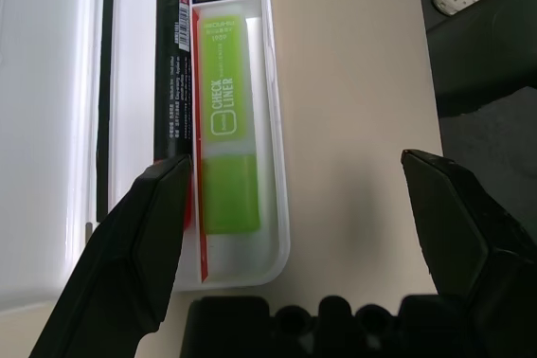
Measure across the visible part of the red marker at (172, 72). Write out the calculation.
True size ≈ 1.7 cm
Endpoints: (155, 72), (190, 72)
Size in pixels = 190 - 155 = 35 px
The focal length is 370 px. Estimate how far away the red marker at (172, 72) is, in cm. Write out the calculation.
Depth = focal length × true size / size in pixels = 370 × 1.7 / 35 = 18.0 cm
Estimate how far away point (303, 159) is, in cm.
17.7
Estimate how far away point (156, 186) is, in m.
0.10
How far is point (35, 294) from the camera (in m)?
0.14
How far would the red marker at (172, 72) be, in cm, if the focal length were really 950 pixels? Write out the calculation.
Depth = focal length × true size / size in pixels = 950 × 1.7 / 35 = 46.1 cm
